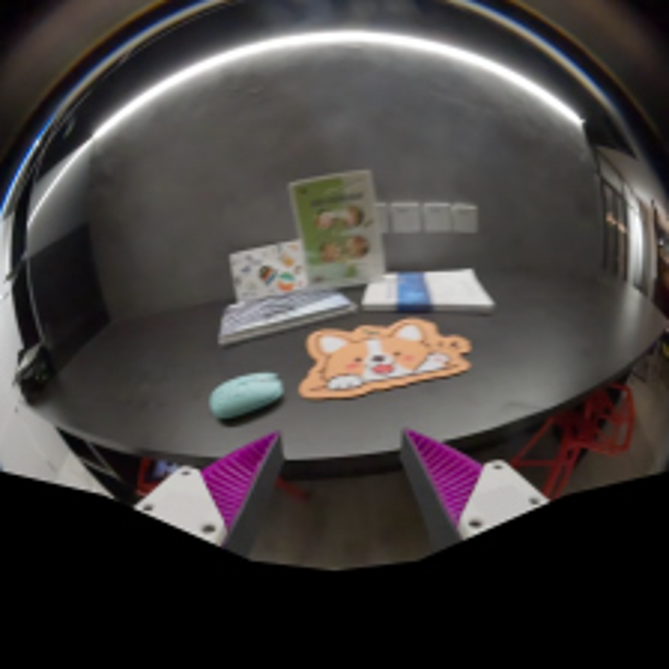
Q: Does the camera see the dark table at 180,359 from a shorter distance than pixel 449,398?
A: No.
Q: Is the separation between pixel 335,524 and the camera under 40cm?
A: No.
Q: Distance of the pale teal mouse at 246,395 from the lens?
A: The pale teal mouse at 246,395 sits about 31.5cm away.
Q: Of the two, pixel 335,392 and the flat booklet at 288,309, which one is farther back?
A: The more distant is the flat booklet at 288,309.
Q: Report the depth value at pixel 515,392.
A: It's about 28.8cm away.
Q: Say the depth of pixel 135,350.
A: About 54.4cm from the camera.
